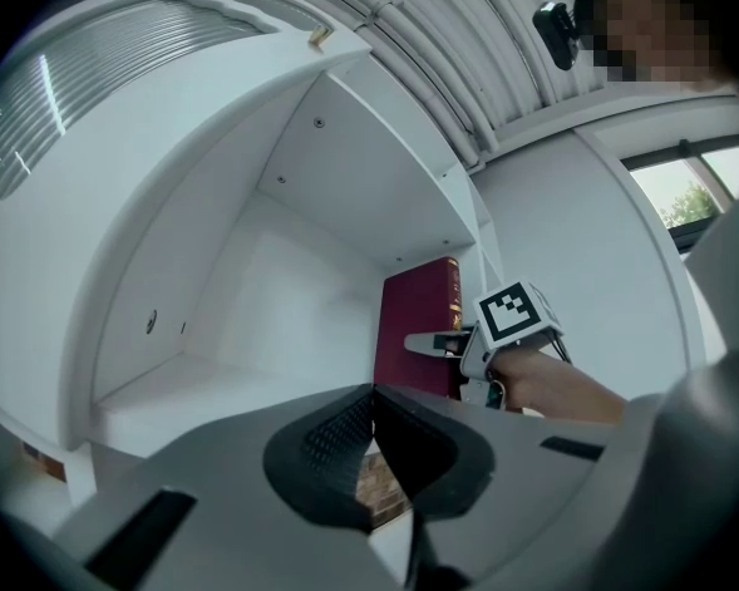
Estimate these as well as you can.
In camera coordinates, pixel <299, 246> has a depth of 0.35 metres.
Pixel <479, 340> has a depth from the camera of 0.18 metres.
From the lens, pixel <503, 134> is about 0.88 metres away.
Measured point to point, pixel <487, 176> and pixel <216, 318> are 1.62 metres apart.
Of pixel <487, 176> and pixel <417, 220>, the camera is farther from pixel <487, 176>.
